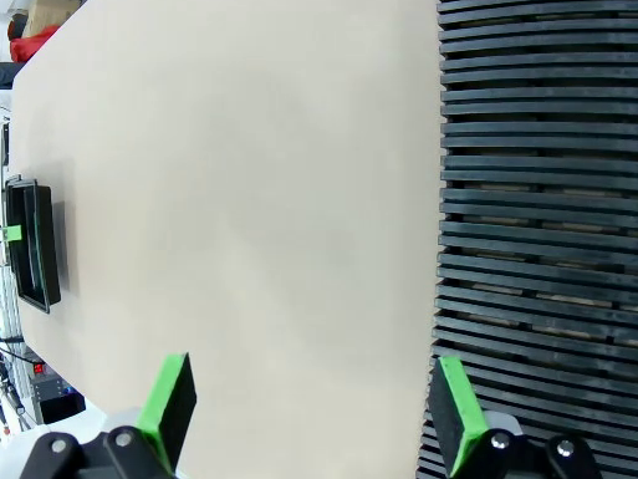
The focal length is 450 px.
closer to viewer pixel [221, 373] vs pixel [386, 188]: pixel [386, 188]
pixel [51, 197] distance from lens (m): 0.607
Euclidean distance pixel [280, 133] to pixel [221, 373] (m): 0.208
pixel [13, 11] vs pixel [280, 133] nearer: pixel [280, 133]
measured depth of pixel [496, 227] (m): 0.192
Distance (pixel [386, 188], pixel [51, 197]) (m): 0.578
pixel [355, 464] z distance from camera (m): 0.283
